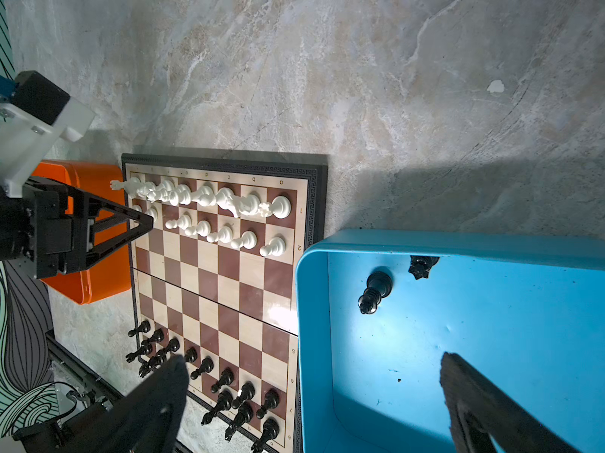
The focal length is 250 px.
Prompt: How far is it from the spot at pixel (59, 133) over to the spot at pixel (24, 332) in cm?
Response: 68.6cm.

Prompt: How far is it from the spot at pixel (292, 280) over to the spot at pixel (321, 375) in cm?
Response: 7.8cm.

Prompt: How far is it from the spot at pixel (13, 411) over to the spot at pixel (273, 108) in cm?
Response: 93.2cm.

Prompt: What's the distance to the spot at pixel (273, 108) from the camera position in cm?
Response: 23.3cm.

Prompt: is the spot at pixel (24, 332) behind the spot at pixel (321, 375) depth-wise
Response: Yes.

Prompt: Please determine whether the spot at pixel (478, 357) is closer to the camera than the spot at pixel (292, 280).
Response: Yes.

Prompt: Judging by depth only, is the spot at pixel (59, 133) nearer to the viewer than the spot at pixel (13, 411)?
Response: Yes.

